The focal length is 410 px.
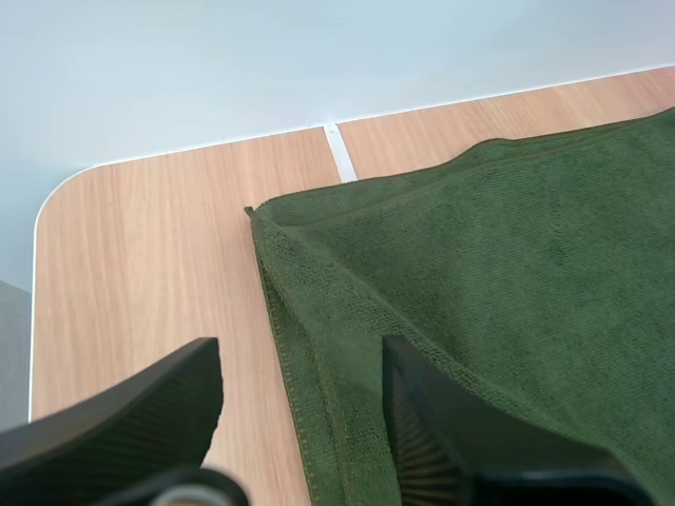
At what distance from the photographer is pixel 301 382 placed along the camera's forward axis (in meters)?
0.243

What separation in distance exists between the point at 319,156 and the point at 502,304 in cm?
16.9

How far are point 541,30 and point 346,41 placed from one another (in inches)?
5.75

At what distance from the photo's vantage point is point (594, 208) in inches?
11.86

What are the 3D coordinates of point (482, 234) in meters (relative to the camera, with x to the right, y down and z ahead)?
(0.097, -0.011, 0.287)

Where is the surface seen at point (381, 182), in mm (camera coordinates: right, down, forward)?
(27, -49, 301)

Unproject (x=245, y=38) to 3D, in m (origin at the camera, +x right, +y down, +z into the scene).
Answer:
(-0.058, -0.123, 0.235)

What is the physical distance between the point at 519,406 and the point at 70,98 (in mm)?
325

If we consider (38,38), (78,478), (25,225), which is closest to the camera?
(78,478)

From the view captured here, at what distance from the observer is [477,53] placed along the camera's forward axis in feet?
0.968

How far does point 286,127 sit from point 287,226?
8.8cm

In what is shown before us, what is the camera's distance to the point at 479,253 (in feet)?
0.923

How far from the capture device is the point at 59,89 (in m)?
0.234

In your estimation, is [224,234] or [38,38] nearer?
[38,38]

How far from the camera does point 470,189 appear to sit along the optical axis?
302mm

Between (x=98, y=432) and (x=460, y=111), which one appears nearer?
(x=98, y=432)

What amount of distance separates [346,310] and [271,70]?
0.162m

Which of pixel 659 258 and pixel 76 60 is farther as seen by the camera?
pixel 659 258

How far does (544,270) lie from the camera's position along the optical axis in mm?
279

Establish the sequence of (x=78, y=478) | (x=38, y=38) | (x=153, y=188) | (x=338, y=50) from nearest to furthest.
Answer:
(x=78, y=478) → (x=38, y=38) → (x=338, y=50) → (x=153, y=188)

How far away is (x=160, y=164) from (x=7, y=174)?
10.1 cm

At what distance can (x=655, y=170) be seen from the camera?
31.8 cm

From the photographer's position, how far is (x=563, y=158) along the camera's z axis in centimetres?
31.7
